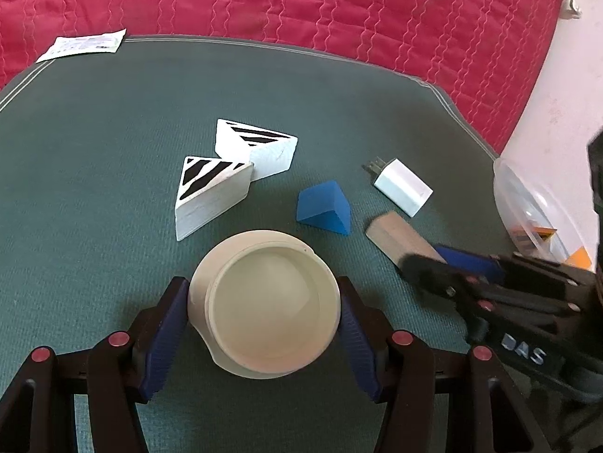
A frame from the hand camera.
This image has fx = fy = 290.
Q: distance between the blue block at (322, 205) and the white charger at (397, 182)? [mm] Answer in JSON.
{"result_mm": 73}
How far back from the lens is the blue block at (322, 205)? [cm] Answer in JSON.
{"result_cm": 18}
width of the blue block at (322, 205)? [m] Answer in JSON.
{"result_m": 0.04}
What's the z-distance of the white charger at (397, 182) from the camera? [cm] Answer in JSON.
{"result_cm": 21}
